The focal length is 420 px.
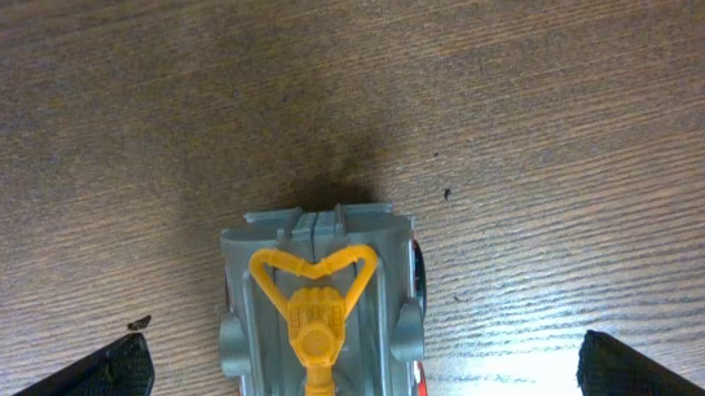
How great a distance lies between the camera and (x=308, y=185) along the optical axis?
0.15m

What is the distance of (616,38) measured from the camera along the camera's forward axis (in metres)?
0.15

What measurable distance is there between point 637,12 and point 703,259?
99 millimetres

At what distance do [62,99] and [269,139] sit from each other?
0.245ft

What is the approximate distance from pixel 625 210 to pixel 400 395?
0.398 ft

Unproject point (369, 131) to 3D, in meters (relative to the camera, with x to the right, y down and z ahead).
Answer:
(0.006, -0.024, 0.154)

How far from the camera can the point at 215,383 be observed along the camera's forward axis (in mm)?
162

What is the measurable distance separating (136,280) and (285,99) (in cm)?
8.8

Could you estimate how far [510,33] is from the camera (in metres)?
0.15

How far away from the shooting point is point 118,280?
157 millimetres

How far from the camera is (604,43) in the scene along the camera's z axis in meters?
0.15

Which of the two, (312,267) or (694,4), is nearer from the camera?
(312,267)

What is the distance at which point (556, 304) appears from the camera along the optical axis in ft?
0.54

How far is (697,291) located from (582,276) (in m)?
0.05

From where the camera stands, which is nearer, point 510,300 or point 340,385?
point 340,385

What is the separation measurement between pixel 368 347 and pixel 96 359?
53 mm

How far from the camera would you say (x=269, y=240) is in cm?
8.9

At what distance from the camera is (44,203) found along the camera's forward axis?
0.15 m

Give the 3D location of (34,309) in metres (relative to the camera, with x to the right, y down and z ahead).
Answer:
(-0.120, 0.042, 0.157)

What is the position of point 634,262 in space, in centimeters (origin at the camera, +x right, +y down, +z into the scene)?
(11.1, 2.5, 16.2)

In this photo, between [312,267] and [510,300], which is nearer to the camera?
[312,267]
